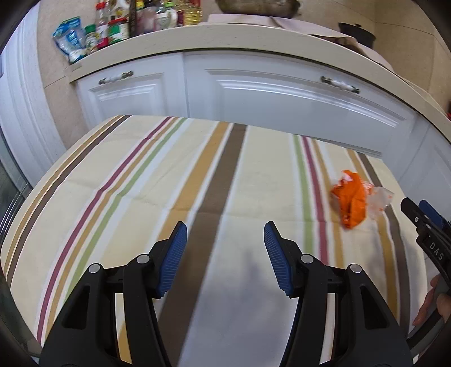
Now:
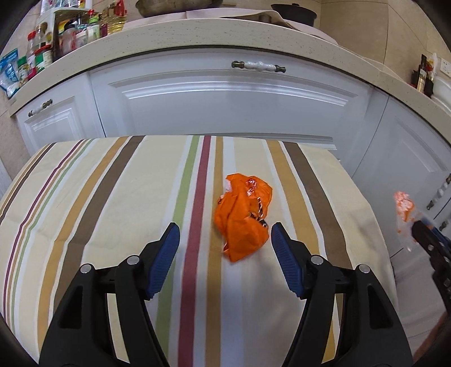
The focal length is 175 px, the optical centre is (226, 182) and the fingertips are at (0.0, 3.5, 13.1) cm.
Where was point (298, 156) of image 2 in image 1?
[368, 165]
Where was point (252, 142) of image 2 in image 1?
[337, 148]
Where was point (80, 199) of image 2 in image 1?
[197, 172]
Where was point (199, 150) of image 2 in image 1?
[302, 147]
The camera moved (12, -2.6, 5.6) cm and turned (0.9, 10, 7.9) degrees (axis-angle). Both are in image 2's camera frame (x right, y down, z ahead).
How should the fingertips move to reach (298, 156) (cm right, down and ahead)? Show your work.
In image 1: (368, 165)
Lens distortion: too large to triangulate
Estimated depth ~ 26.9 cm
Right of the camera ~ 11.9 cm
Down from the camera ~ -4.3 cm
From the fingertips = (right, down, depth) - fingertips = (11.9, -4.3, 26.9) - (0.0, 3.5, 13.1) = (11.9, -7.8, 13.8) cm
If I closed now, would that point be between the fingertips? no
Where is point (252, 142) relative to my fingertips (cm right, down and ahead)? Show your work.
In image 1: (337, 148)
Lens distortion: too large to triangulate
Estimated depth ~ 28.9 cm
Right of the camera ~ 4.5 cm
Down from the camera ~ -6.7 cm
From the fingertips = (right, down, depth) - fingertips = (4.5, -6.7, 28.9) - (0.0, 3.5, 13.1) = (4.5, -10.2, 15.8) cm
If I closed now, would that point be between the fingertips? no
